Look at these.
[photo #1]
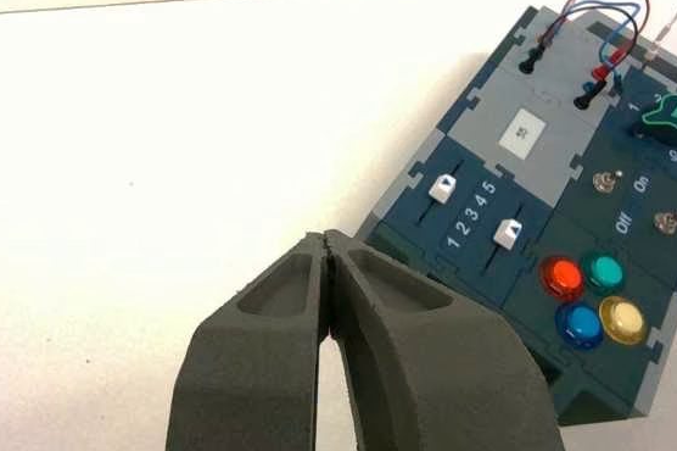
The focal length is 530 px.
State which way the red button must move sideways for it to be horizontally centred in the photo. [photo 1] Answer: left
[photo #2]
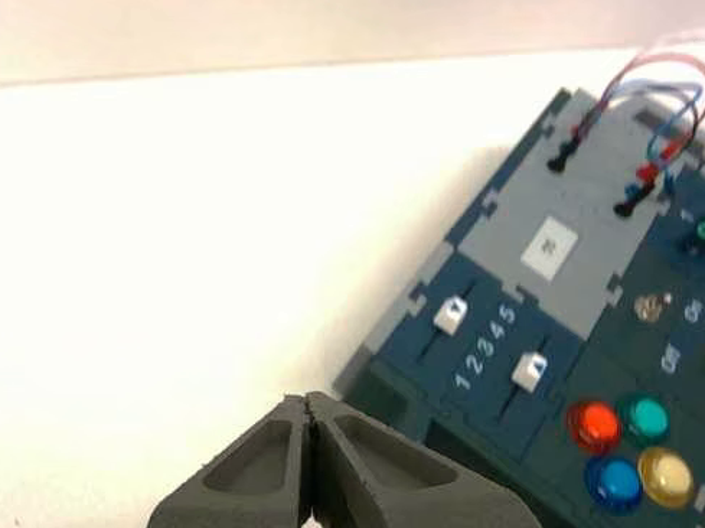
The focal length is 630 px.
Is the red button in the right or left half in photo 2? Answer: right
